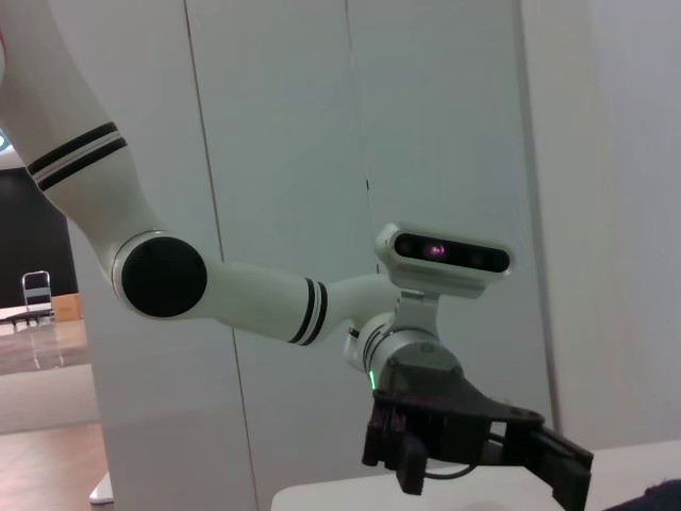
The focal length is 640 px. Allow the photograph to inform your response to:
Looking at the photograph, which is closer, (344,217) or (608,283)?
(608,283)

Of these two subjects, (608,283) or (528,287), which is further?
(528,287)

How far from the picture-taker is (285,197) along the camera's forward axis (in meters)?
1.566

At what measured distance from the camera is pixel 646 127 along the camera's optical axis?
893mm

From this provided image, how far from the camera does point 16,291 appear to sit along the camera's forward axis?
5.483 metres

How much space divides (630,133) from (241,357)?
1040 mm

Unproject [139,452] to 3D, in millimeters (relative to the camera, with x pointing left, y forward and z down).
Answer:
(524, 1639, 491)

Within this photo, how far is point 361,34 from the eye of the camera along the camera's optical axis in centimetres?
151.5

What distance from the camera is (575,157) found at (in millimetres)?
1240

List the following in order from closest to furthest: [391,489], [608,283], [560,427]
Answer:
[391,489], [608,283], [560,427]

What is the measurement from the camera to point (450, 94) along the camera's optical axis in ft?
4.920

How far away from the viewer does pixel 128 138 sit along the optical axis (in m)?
1.589

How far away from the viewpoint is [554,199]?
1.368 metres

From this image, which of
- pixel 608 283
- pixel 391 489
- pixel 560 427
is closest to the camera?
pixel 391 489

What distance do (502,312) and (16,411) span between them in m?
2.818

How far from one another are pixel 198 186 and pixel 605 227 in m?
0.941

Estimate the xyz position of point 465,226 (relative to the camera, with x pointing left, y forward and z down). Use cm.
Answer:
(-27.8, 151.8, -7.6)

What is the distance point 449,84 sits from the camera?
1.498 meters

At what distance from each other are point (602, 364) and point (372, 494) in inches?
25.29

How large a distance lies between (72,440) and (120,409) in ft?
4.295

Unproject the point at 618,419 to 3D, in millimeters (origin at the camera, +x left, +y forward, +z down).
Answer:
(-486, 1165, 289)

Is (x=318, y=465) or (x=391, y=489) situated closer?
(x=391, y=489)

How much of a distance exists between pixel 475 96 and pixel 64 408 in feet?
9.080
